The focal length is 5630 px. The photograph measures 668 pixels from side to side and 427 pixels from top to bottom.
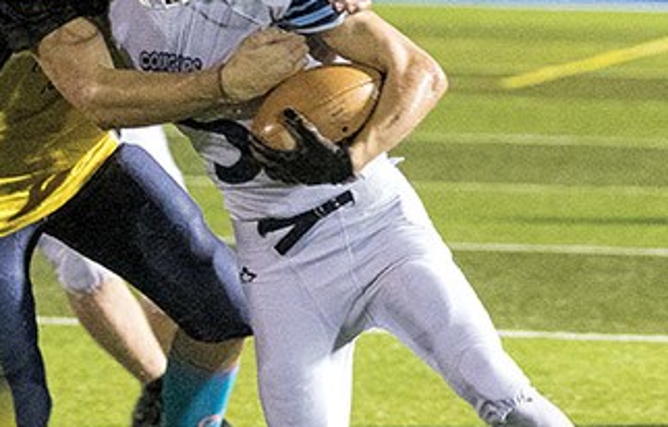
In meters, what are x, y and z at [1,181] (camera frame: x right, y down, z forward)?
(-0.64, -0.06, 10.81)

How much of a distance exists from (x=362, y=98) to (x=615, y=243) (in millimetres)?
11148

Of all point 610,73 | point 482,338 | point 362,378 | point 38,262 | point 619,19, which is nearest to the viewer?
point 482,338

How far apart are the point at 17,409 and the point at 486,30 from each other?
27973 millimetres

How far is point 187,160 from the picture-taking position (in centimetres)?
2558

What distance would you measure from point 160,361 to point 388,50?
4194mm

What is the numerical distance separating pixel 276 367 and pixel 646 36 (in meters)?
28.2

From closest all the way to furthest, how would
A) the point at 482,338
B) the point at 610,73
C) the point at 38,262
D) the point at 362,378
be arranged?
the point at 482,338 < the point at 362,378 < the point at 38,262 < the point at 610,73

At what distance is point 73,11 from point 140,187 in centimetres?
85

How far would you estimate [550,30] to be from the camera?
39.4m

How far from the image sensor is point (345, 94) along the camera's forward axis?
9957 millimetres

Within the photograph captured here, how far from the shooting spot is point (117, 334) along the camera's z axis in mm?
13945

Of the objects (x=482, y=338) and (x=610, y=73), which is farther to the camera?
(x=610, y=73)

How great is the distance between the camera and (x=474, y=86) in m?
31.9

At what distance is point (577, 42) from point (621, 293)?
18.6 meters

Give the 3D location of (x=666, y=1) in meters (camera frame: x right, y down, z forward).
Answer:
(2.59, -1.65, 43.84)

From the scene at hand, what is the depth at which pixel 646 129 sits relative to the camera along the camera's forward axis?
2807 centimetres

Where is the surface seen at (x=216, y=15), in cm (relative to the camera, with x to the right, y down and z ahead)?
(-22, -37, 1039)

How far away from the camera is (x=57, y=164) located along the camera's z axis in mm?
10926

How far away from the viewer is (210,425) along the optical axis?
11508 mm

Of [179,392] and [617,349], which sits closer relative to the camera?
[179,392]

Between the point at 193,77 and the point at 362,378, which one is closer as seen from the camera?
the point at 193,77

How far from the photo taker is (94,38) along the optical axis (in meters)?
10.2
